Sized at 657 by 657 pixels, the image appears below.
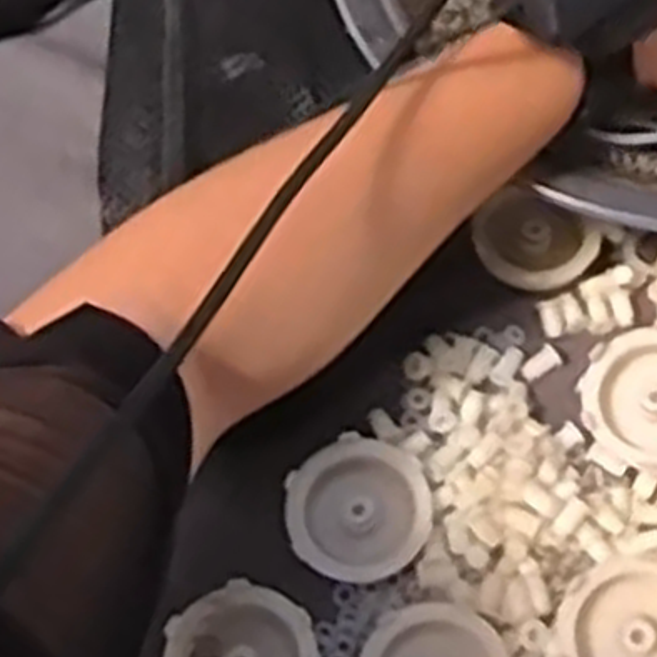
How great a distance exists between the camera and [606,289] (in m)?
0.51

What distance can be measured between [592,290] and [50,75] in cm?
26.0

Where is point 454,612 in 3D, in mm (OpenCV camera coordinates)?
(45, 102, 432)

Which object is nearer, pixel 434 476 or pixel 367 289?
pixel 367 289

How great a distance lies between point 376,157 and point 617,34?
3.68 inches

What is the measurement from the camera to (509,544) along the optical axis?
0.45 meters

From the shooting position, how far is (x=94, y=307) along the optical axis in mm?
363

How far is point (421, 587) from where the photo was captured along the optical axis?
44.9 centimetres

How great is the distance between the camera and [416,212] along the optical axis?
41.2 centimetres

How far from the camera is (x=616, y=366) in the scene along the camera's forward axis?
0.47 meters

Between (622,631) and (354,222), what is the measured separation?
6.60 inches

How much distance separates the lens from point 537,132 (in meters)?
0.43

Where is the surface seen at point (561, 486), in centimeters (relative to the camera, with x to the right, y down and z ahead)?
(8.9, 6.0, 45.8)

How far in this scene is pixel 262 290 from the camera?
0.40 meters

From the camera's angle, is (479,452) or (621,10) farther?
(479,452)

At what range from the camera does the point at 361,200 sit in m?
0.40

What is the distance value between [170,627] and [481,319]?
7.02 inches

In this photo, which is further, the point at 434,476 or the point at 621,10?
the point at 434,476

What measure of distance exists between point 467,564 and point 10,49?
314 millimetres

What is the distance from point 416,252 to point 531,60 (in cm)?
7.7

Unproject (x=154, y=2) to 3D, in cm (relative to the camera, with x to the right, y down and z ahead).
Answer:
(-6.8, -12.8, 48.3)
